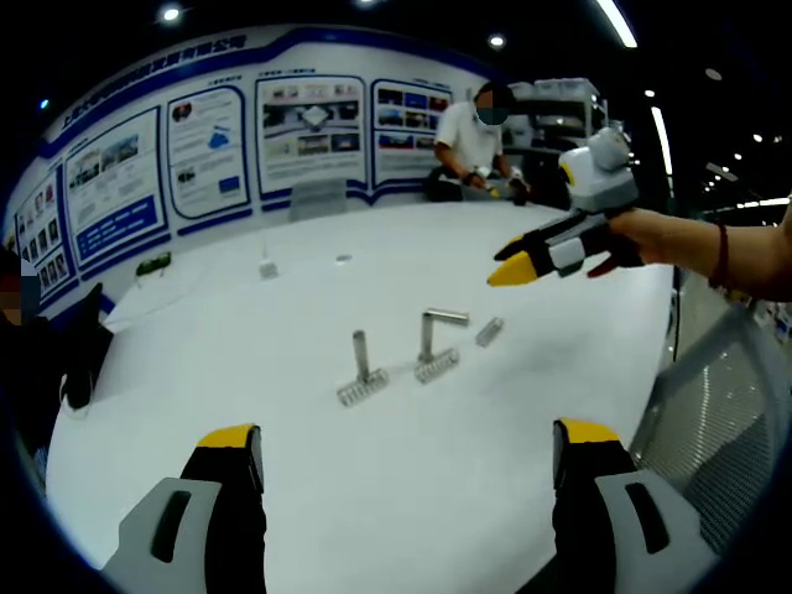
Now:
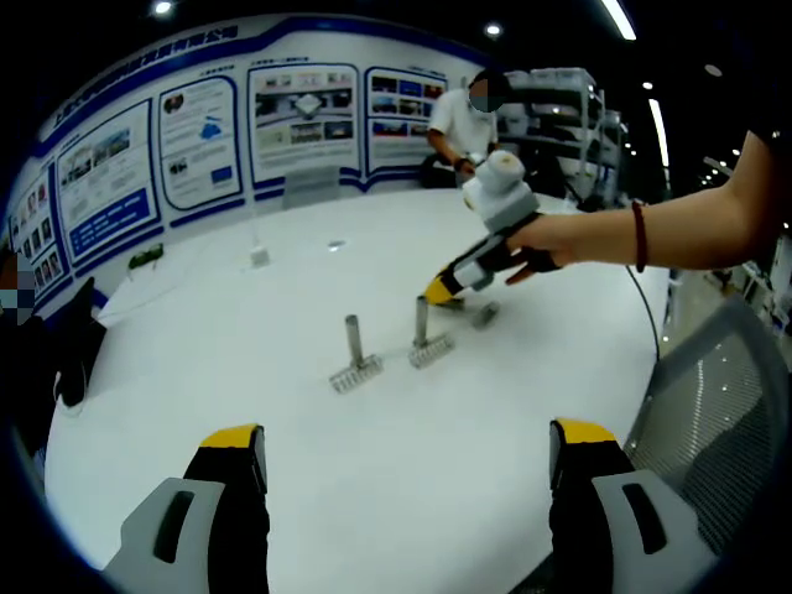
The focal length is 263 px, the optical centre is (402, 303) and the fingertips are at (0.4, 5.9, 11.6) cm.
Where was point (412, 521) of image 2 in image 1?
[415, 529]
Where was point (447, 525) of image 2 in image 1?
[451, 532]
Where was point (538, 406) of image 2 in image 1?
[542, 419]
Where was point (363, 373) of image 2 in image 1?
[370, 387]
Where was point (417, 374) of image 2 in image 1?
[422, 388]
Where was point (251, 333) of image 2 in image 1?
[259, 345]
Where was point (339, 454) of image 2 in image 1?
[345, 465]
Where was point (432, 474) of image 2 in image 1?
[436, 484]
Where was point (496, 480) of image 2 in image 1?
[501, 490]
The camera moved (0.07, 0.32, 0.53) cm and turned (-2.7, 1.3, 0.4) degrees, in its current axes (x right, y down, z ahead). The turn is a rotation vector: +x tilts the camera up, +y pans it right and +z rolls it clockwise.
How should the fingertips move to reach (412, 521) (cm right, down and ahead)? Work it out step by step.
Match in image 1: (415, 529)
Lens distortion: too large to triangulate
Estimated depth ≈ 12.8 cm
Right of the camera ≈ 0.7 cm
Down from the camera ≈ 14.3 cm
From the fingertips = (right, down, depth) - fingertips = (0.7, 14.3, 12.8) - (0.4, 5.9, 11.6) = (0.3, 8.4, 1.2) cm
Is that point where the fingertips would close? no
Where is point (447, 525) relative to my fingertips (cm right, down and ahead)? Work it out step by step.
Match in image 1: (451, 532)
Lens distortion: too large to triangulate
Estimated depth ≈ 12.4 cm
Right of the camera ≈ 2.9 cm
Down from the camera ≈ 14.5 cm
From the fingertips = (right, down, depth) - fingertips = (2.9, 14.5, 12.4) - (0.4, 5.9, 11.6) = (2.5, 8.6, 0.8) cm
Is that point where the fingertips would close? no
